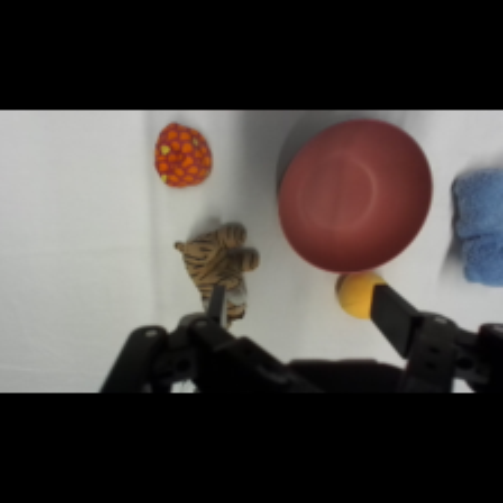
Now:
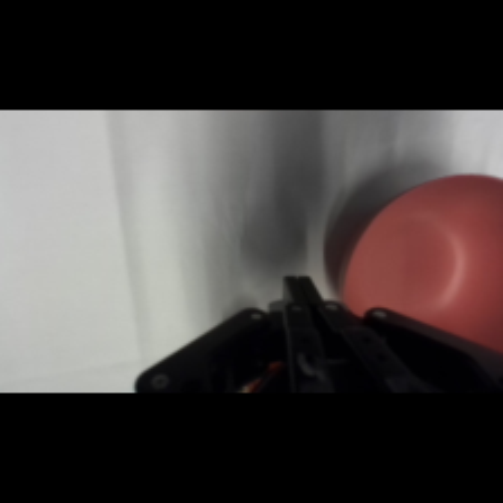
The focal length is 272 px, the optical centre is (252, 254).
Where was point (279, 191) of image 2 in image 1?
[248, 122]
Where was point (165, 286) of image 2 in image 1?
[153, 188]
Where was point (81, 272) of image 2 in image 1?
[89, 170]
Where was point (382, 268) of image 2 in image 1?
[319, 193]
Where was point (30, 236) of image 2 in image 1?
[49, 134]
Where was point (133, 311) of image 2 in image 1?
[128, 206]
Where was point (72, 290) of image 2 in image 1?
[81, 184]
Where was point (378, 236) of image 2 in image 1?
[318, 167]
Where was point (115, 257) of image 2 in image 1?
[116, 160]
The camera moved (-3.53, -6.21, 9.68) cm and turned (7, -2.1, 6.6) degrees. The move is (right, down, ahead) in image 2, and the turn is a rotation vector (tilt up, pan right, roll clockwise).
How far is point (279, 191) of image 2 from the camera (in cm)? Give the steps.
Match in image 1: (248, 122)
Lens distortion: small
Corrected for the turn = (248, 122) rotated by (-7, 2.1, -6.6) degrees = (245, 162)
Parallax in x = 245 − 279 = -34 px
Pixels from centre = 245 − 252 = -7 px
Depth = (focal length × move right − pixels from centre × move ahead) / parallax = (272 × (-3.53) − (-7) × 9.68) / (-34) = (-960.16 − (-67.76)) / (-34) = -892.4 / (-34) = 26.2 cm
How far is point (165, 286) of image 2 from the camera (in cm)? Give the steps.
Match in image 1: (153, 188)
Lens distortion: small
Corrected for the turn = (153, 188) rotated by (-7, 2.1, -6.6) degrees = (161, 234)
Parallax in y = 234 − 286 = -52 px
Pixels from centre = 234 − 254 = -20 px
Depth = (focal length × move down − pixels from centre × move ahead) / parallax = (272 × (-6.21) − (-20) × 9.68) / (-52) = (-1689.12 − (-193.6)) / (-52) = -1495.52 / (-52) = 28.8 cm
